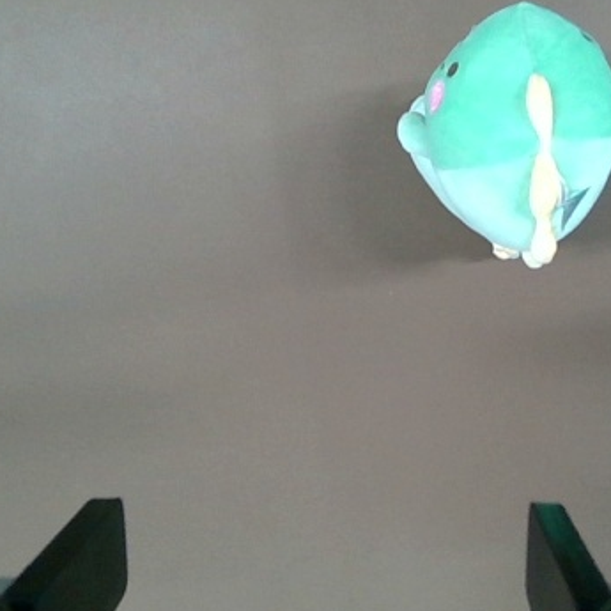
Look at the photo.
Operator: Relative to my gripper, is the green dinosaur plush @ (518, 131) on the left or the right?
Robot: right
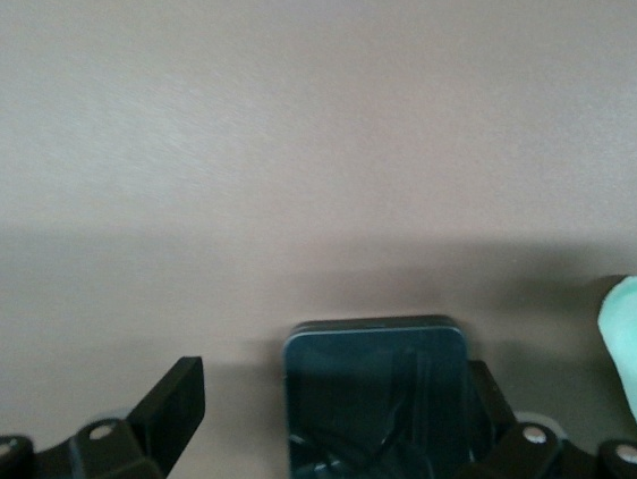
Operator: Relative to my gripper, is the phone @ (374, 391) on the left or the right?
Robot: right
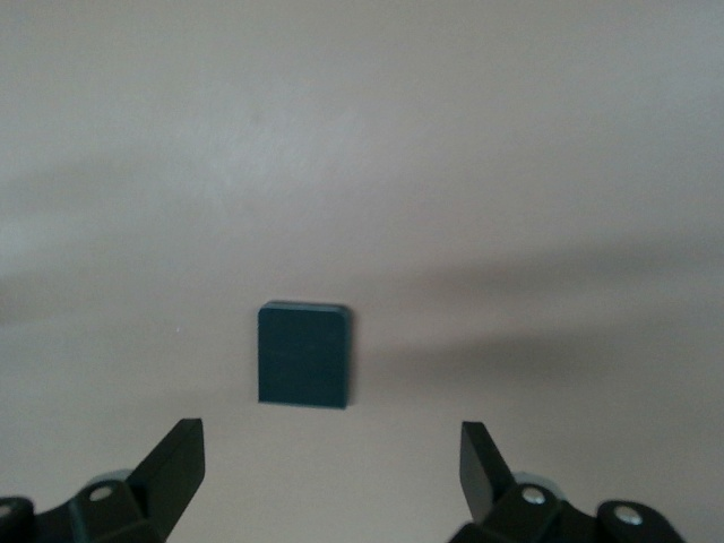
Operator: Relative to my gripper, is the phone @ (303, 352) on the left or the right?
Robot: left
